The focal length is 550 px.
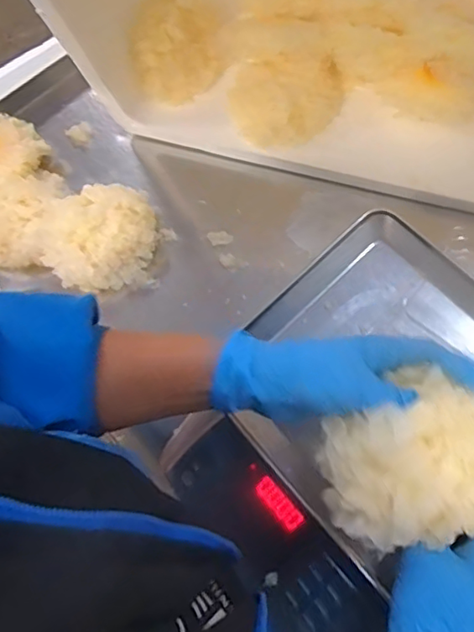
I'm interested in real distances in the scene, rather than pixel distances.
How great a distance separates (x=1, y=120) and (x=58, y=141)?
7.0 cm

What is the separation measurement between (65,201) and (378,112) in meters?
0.38

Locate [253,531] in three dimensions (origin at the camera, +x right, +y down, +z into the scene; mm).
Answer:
(25, 188, 537)

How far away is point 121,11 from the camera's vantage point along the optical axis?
0.72 m

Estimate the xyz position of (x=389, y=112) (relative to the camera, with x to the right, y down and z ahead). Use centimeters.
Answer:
(18.8, -25.2, 61.6)

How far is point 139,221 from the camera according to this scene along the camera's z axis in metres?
0.66

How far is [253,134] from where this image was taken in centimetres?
64.7

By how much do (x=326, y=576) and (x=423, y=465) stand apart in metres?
0.19

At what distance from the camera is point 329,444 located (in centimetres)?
38.1

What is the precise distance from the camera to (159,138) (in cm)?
71.1

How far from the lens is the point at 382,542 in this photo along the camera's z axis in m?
0.36

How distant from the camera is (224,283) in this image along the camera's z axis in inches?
25.80

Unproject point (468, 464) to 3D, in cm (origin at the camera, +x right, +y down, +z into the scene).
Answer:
(15.4, 9.5, 35.0)

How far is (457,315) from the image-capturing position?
478 mm

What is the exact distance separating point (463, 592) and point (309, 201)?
1.435 ft

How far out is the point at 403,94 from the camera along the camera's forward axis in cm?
60.5

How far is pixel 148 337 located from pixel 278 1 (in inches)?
18.22

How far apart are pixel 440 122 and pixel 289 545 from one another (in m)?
0.48

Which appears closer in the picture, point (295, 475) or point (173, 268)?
point (295, 475)
